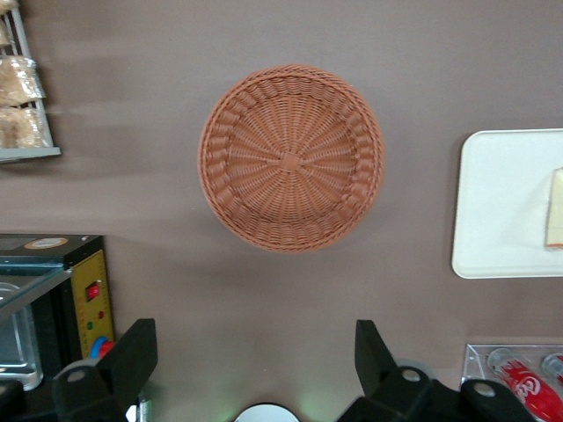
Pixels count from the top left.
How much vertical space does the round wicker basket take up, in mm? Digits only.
59
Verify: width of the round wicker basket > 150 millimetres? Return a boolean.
true
